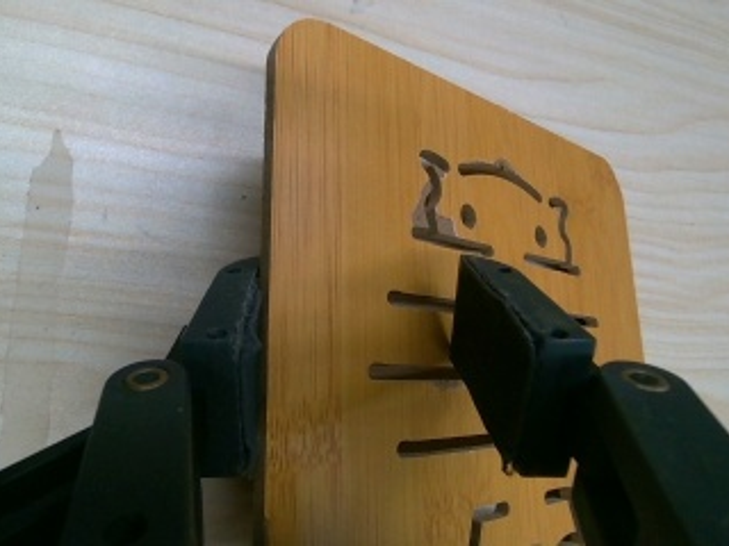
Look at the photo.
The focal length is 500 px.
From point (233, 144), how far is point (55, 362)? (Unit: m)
About 0.070 meters.
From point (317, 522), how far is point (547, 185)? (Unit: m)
About 0.115 meters.
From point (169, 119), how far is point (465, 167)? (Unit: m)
About 0.077 meters.
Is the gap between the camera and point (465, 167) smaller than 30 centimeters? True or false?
True.
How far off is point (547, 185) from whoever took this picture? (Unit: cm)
About 15.1 centimeters.
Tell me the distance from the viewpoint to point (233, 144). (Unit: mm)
About 131 millimeters.
